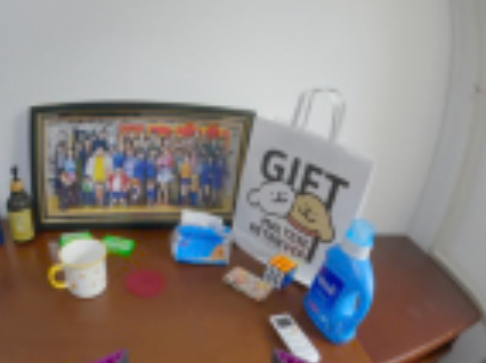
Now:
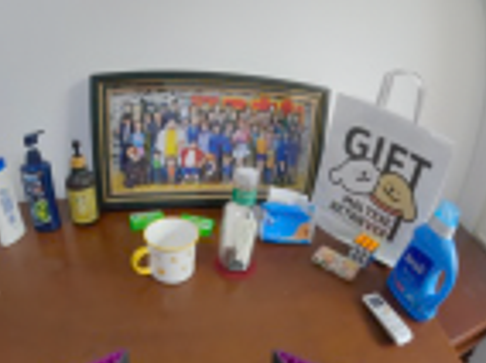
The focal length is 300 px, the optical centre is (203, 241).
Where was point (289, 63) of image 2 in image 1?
[216, 89]
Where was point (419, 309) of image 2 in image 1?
[334, 331]
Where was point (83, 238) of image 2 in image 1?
[22, 254]
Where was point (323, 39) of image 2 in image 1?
[253, 62]
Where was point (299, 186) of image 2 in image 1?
[224, 209]
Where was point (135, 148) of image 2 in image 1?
[67, 173]
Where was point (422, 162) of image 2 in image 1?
[338, 182]
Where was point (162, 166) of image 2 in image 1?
[91, 190]
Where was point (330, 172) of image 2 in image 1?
[248, 195]
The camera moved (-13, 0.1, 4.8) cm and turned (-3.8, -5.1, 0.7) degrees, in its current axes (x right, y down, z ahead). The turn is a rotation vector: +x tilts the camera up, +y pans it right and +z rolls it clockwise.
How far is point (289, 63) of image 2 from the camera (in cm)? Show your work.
In image 1: (216, 89)
Lens distortion: too large to triangulate
Depth by eye ≈ 66.3 cm
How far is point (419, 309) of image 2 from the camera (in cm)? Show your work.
In image 1: (334, 331)
Lens distortion: too large to triangulate
Depth by eye ≈ 47.8 cm
